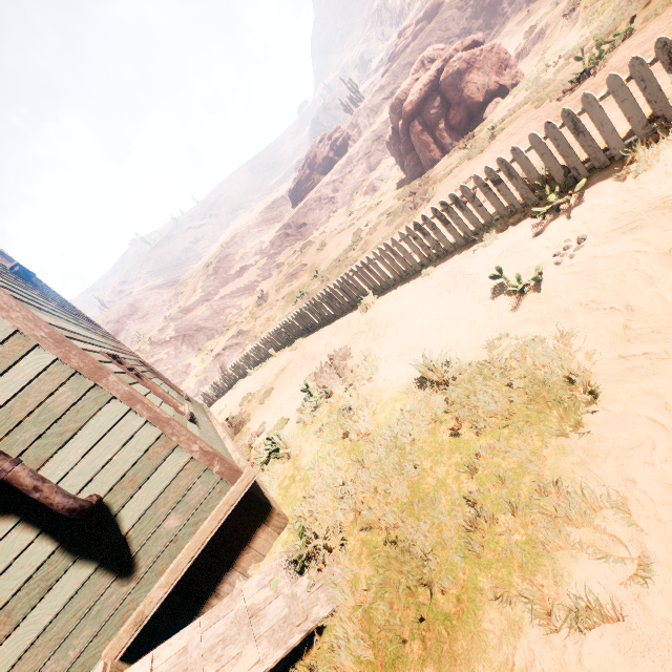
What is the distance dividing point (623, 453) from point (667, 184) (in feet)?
10.8

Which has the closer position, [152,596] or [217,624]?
[217,624]

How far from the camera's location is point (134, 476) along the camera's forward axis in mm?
3604

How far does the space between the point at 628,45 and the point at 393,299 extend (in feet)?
24.8

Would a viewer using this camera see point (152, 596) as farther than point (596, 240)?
No

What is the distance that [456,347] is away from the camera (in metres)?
4.38

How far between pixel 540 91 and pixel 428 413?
42.8 ft

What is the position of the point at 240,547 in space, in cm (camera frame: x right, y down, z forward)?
(-115, 257, 408)

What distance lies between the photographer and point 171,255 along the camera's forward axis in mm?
77625

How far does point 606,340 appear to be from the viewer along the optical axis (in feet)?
9.21

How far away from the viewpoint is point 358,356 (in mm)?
6891

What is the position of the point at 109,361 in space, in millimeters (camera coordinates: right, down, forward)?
(-3057, 348, 4539)

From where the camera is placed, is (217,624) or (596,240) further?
(596,240)

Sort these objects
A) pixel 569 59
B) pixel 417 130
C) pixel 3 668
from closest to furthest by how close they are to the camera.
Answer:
pixel 3 668, pixel 569 59, pixel 417 130

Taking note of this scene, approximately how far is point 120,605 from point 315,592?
2.13m

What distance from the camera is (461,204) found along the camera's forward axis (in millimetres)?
6320

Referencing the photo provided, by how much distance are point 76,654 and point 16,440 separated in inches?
85.1

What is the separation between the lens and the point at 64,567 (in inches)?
129

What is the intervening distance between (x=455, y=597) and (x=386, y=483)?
1.21 m

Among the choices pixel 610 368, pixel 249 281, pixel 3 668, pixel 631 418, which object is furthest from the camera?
pixel 249 281

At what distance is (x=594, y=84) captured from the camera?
7.25 metres

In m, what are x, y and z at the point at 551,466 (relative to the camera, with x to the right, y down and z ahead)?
(1.53, 0.93, 2.38)

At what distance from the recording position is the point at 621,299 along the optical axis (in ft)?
9.80
